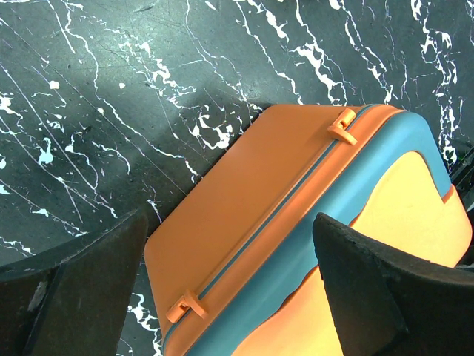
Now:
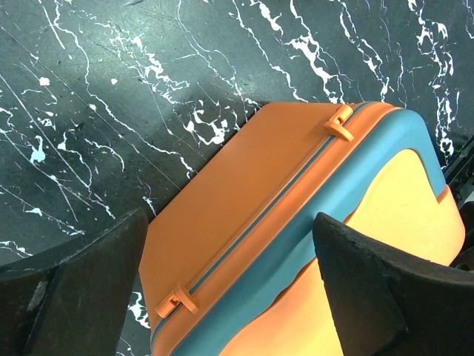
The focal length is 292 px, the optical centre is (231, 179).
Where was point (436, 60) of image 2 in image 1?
[440, 69]
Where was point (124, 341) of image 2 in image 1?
[126, 343]
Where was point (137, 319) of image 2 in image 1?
[139, 321]
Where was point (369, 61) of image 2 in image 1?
[373, 69]
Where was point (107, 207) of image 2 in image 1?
[112, 209]
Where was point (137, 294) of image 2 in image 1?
[139, 296]
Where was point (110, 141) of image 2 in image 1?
[117, 144]
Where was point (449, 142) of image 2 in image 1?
[453, 149]
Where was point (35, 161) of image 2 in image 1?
[43, 162]
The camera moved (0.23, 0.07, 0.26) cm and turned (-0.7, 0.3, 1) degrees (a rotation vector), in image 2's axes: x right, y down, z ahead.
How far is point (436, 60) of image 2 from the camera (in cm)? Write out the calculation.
In image 1: (440, 69)
Lens distortion: small
Without the rotation = (440, 69) rotated by (0.7, -0.3, -1) degrees = (437, 62)
Shift in y = 62 - 60 = 2 px, too small to triangulate
Depth by eye ≈ 38.2 cm
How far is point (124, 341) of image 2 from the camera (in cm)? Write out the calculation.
In image 1: (126, 343)
Lens distortion: small
Without the rotation = (126, 343) rotated by (0.7, -0.3, -1) degrees = (128, 340)
Shift in x = 128 - 124 = 4 px, too small to triangulate
Depth by eye ≈ 30.2 cm
